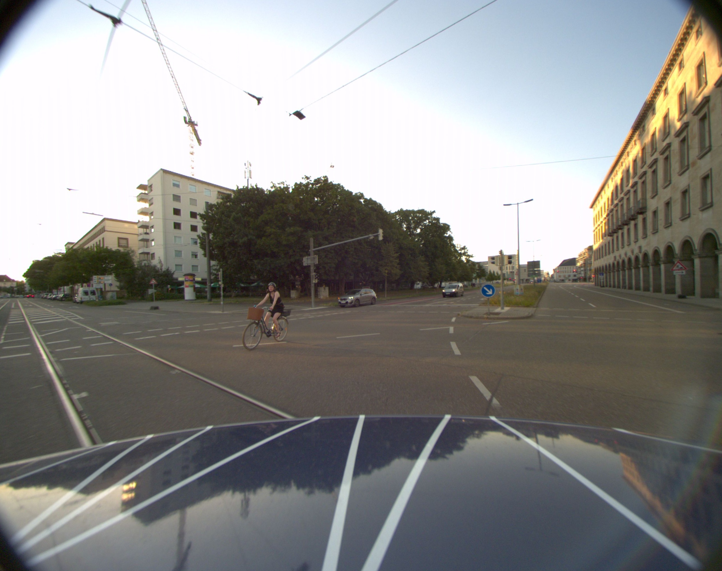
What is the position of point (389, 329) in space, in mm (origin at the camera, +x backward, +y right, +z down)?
(-9856, 1064, 1609)

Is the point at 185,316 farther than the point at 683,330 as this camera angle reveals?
Yes

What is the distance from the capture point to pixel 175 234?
4946 centimetres

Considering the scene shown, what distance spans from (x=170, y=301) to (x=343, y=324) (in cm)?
3625

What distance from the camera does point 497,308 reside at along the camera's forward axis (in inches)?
644

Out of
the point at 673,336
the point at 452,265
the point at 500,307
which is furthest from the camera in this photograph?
the point at 452,265

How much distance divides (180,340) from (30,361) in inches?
124

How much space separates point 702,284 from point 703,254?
2222mm

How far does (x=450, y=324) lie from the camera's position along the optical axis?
10.8 m

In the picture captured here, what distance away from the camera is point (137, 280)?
1758 inches

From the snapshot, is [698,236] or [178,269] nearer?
[698,236]

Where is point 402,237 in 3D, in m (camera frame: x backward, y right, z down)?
(-39.31, 6.15, -7.85)

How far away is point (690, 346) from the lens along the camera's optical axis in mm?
6555

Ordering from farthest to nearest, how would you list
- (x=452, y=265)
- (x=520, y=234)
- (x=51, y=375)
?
(x=452, y=265) > (x=520, y=234) > (x=51, y=375)

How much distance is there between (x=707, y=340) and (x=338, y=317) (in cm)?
1388

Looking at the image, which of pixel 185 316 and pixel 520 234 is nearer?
pixel 185 316

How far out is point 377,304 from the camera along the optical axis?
24.7 meters

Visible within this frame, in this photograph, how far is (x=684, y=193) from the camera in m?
21.2

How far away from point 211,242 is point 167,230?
30.0 metres

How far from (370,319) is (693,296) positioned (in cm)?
2886

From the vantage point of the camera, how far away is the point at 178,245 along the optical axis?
49.8m

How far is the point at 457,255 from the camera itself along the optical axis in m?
77.2

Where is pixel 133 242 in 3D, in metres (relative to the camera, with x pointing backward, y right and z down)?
(-62.18, -56.25, -11.27)
